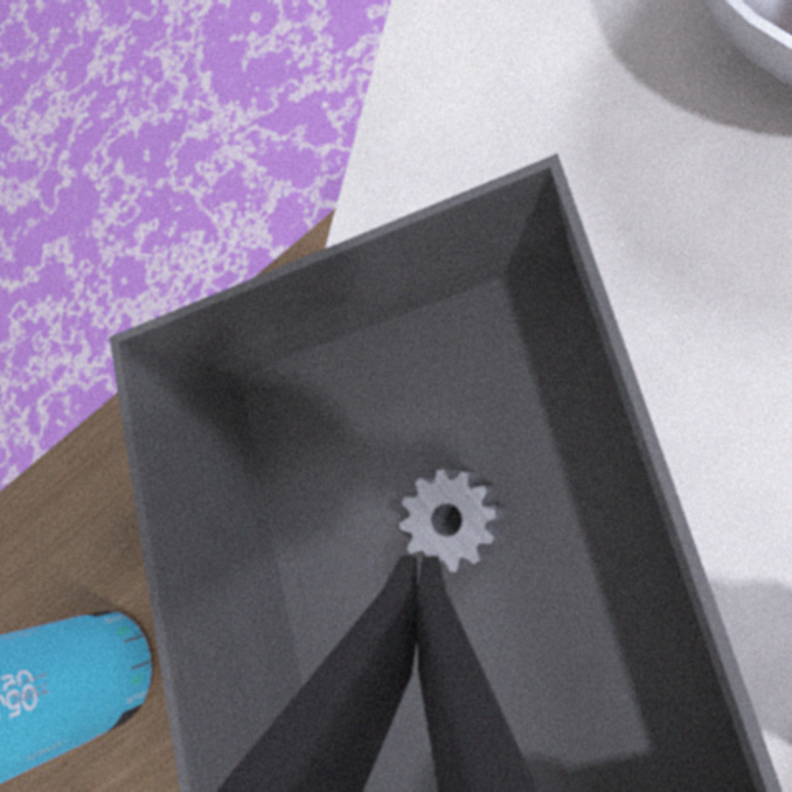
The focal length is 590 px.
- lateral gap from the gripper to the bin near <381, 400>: left: 2.6 cm
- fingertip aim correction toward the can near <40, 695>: left: 14.9 cm, down: 8.0 cm
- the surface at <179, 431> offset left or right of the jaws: left: 10.2 cm
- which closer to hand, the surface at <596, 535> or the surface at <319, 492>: the surface at <596, 535>
